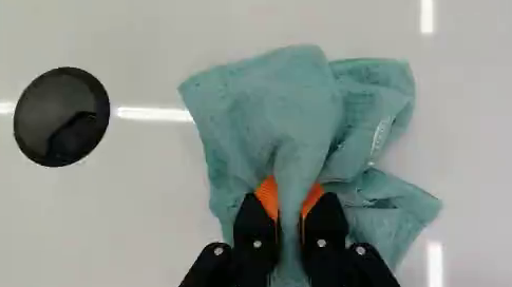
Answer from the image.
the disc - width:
90 mm.
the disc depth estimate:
221 mm.
